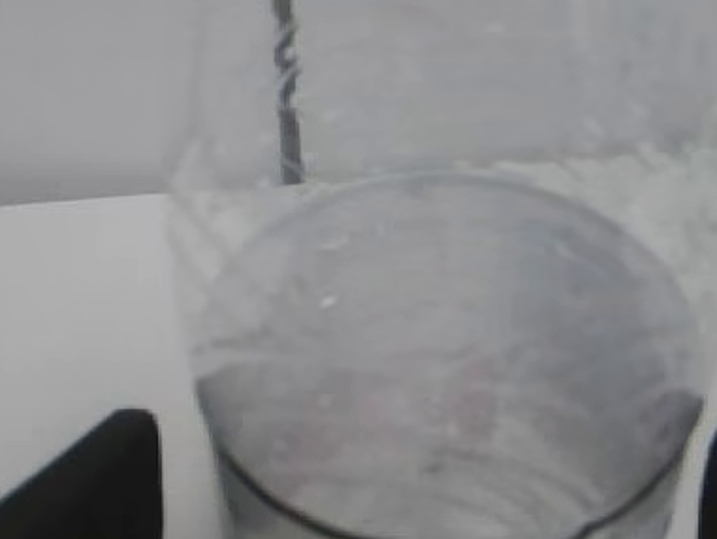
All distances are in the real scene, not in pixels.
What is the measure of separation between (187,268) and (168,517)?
0.107m

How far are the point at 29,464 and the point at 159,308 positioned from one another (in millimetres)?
69

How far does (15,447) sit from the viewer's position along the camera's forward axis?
0.264 meters

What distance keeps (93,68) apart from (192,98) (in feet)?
0.120

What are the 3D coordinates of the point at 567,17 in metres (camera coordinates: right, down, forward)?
(0.080, -0.097, 0.348)

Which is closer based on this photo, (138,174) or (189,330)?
(189,330)

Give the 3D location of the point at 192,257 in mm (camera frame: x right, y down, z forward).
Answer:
(-58, -5, 333)

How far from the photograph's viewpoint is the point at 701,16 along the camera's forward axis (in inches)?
14.22

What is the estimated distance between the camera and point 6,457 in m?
0.262

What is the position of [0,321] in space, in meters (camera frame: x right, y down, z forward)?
(-0.114, 0.016, 0.308)

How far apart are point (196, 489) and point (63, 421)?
0.158ft

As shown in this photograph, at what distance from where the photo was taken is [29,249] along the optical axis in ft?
1.116

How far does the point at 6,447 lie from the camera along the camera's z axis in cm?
26.4

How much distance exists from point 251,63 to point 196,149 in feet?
0.135

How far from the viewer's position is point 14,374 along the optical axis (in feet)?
0.945

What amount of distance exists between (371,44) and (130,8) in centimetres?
8.6

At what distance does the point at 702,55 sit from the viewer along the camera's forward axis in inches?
14.62

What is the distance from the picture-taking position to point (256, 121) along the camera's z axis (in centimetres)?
35.0

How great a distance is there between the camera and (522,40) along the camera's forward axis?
0.347m
